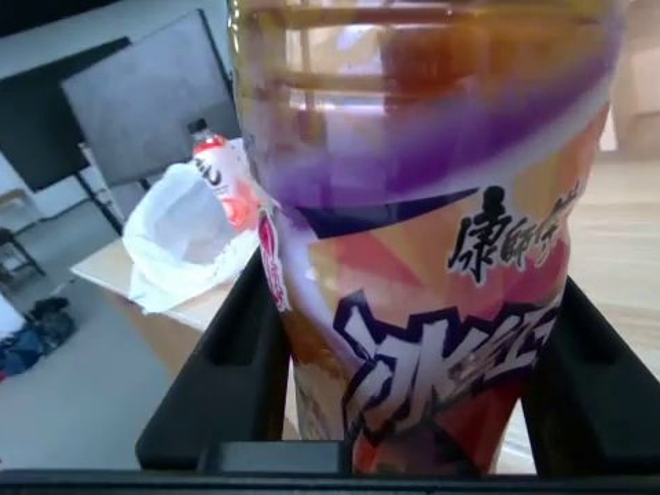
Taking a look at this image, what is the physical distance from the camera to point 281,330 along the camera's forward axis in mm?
93

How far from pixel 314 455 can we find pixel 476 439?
0.04m

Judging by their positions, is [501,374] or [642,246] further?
[642,246]

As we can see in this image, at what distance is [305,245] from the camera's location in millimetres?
71

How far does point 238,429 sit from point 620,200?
0.46 meters

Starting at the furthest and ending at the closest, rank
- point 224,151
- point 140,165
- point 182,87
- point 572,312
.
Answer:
point 140,165 → point 182,87 → point 224,151 → point 572,312

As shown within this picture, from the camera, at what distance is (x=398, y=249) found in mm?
65

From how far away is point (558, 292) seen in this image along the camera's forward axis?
0.253 ft

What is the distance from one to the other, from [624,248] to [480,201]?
0.38m

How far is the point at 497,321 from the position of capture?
0.07 m

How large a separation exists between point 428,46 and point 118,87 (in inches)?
49.33

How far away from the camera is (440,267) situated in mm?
66

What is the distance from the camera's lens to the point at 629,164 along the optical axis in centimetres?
45.3

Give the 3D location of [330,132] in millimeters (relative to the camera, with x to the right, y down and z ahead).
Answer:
(0, -15, 59)

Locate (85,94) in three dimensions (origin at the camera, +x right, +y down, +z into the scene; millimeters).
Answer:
(-624, -394, 1202)

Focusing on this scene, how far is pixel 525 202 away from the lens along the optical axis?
0.205ft

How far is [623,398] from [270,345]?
0.201ft

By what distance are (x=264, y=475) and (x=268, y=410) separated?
0.02 metres

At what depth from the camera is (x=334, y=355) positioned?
0.260 feet

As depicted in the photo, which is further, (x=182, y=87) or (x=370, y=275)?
(x=182, y=87)

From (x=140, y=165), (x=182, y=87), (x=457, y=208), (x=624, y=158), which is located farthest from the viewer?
(x=140, y=165)

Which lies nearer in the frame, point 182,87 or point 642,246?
point 642,246

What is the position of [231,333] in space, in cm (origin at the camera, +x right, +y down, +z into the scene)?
(-1.9, 1.7, 9.1)
